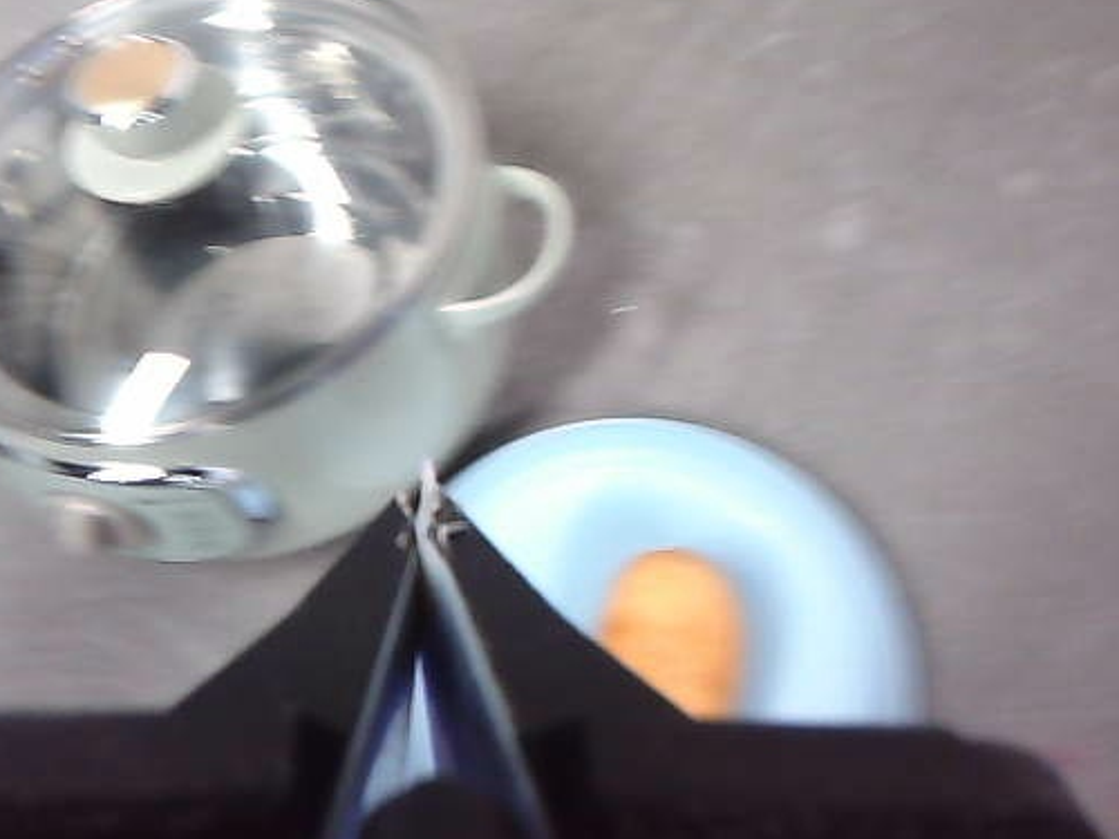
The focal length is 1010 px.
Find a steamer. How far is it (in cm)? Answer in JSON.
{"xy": [215, 262], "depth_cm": 53.3}
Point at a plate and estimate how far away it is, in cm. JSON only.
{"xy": [809, 564], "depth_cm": 40.7}
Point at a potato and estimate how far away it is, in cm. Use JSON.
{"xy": [679, 627], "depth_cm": 35.6}
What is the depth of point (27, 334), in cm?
44.3
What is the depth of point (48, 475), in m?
0.368
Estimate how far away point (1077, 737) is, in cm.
36.9
